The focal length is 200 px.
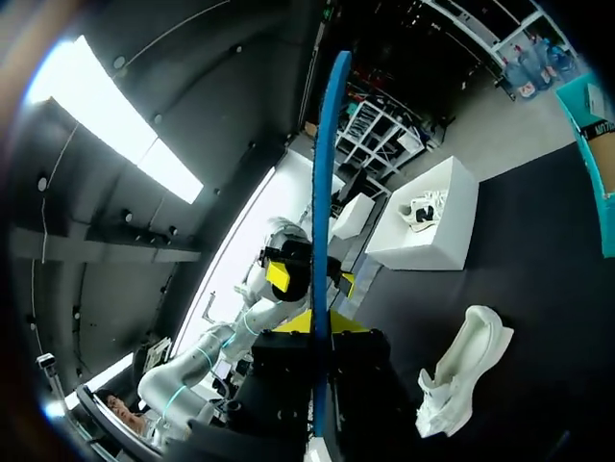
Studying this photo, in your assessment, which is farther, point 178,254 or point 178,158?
point 178,254

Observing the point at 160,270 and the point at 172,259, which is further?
the point at 160,270

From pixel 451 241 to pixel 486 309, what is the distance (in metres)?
0.22

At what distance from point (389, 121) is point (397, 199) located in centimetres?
338.1

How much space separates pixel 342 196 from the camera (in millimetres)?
3851

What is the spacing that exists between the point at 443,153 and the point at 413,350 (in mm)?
2913

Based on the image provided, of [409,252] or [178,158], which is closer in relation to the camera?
[409,252]

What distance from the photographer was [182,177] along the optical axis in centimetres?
163.5

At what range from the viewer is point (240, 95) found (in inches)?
110.16

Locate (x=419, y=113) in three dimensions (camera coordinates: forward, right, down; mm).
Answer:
(2638, 1635, -2077)

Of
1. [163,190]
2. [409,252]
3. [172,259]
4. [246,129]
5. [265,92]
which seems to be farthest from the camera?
[246,129]

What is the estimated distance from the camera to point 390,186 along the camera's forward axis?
12.877 ft

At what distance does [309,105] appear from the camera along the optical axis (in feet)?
13.03

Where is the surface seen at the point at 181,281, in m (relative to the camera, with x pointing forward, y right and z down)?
(4.037, -3.496, 1.106)

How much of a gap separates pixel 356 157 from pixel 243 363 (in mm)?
4644

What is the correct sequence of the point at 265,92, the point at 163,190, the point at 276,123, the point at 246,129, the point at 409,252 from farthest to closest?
the point at 276,123
the point at 246,129
the point at 265,92
the point at 163,190
the point at 409,252

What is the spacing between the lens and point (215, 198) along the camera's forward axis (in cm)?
437.0

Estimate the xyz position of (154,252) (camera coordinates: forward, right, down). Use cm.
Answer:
(233.8, -261.7, 24.5)

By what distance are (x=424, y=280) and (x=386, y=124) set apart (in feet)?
12.57

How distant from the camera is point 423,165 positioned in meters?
2.89

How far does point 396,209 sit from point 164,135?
2.92 metres

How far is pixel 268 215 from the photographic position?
458.5 centimetres

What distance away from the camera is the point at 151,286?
3.12 m
